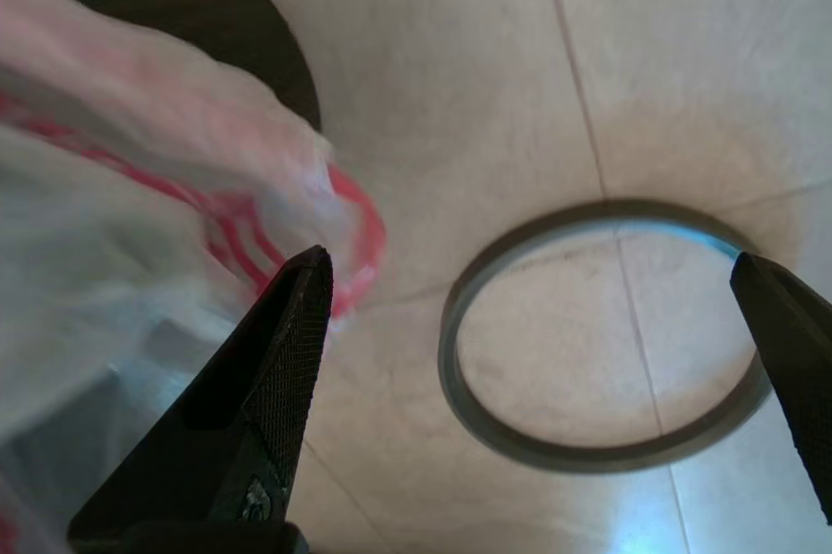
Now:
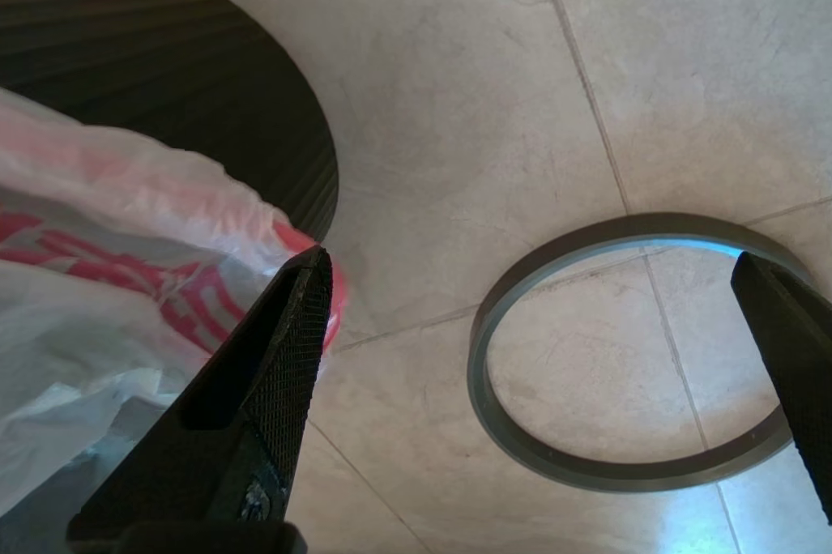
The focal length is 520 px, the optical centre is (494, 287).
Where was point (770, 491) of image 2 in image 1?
[718, 474]
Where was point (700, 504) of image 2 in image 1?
[652, 488]
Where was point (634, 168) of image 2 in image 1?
[614, 153]
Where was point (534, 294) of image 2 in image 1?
[508, 273]
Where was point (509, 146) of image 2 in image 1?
[496, 123]
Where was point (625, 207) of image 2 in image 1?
[603, 191]
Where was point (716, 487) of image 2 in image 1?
[668, 471]
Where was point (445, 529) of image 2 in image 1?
[401, 513]
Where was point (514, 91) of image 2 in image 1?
[505, 68]
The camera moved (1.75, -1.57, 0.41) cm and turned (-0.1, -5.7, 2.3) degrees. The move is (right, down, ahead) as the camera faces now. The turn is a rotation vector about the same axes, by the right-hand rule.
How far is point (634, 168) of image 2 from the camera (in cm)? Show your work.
Same point in image 1: (614, 153)
Lens distortion: small
Without the rotation = (614, 153) rotated by (0.1, 5.7, -2.3) degrees = (664, 142)
Parallax in x = 664 − 634 = 30 px
Pixels from centre = 664 − 494 = 170 px
Depth = (focal length × move right − pixels from centre × move ahead) / parallax = (520 × 1.75 − 170 × 0.41) / 30 = (910 − 69.7) / 30 = 840.3 / 30 = 28.0 cm
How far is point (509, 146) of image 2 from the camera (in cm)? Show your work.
Same point in image 1: (496, 123)
Lens distortion: small
Without the rotation = (496, 123) rotated by (0.1, 5.7, -2.3) degrees = (541, 120)
Parallax in x = 541 − 509 = 32 px
Pixels from centre = 541 − 494 = 47 px
Depth = (focal length × move right − pixels from centre × move ahead) / parallax = (520 × 1.75 − 47 × 0.41) / 32 = (910 − 19.27) / 32 = 890.73 / 32 = 27.8 cm
